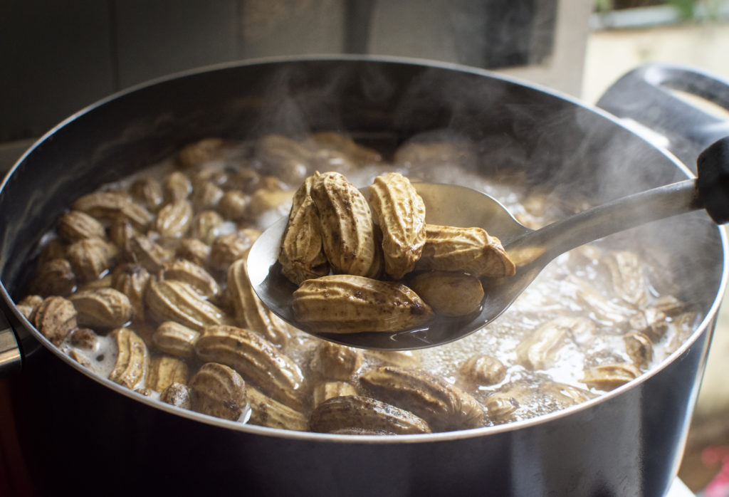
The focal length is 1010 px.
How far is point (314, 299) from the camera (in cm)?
29.3
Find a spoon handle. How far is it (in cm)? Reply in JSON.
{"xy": [609, 218], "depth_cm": 30.5}
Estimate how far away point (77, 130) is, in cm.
38.6
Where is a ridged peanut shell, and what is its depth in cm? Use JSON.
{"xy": [358, 305], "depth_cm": 29.2}
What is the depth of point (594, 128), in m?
0.402
